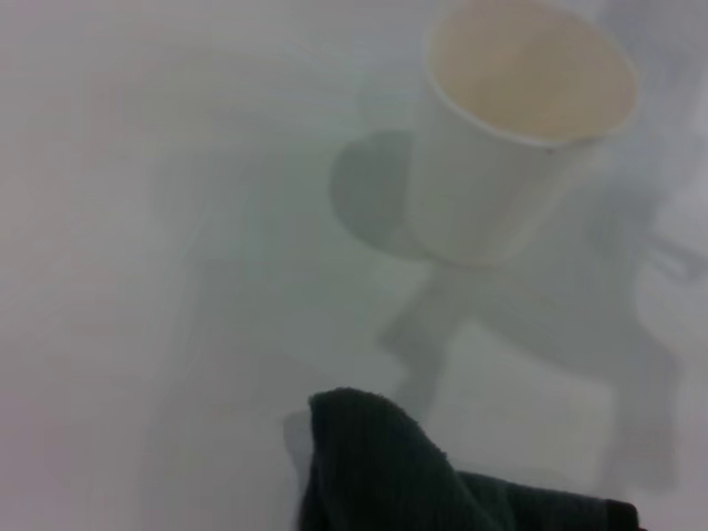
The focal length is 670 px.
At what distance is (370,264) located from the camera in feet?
0.859

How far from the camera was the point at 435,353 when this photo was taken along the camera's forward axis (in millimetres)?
244

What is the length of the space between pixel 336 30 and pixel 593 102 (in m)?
0.155

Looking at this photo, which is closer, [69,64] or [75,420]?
[75,420]

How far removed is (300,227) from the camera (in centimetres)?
26.7

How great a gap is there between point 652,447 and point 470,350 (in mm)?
69

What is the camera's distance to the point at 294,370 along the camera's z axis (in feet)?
0.766

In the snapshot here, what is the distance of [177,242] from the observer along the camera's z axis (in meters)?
0.256

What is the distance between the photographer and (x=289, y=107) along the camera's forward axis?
0.994 ft

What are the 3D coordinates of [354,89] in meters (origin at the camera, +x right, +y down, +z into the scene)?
(0.004, -0.084, 0.315)

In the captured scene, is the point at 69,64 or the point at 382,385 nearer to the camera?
the point at 382,385

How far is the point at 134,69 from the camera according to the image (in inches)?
11.94

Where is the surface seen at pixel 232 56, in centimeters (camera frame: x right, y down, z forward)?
(-5.3, -9.9, 31.6)

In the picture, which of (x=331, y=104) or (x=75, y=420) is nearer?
(x=75, y=420)

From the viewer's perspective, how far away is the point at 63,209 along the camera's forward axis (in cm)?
25.7

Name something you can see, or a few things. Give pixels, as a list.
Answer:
- white paper cup (521, 133)

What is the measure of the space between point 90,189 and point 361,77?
134mm

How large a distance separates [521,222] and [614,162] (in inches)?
3.78
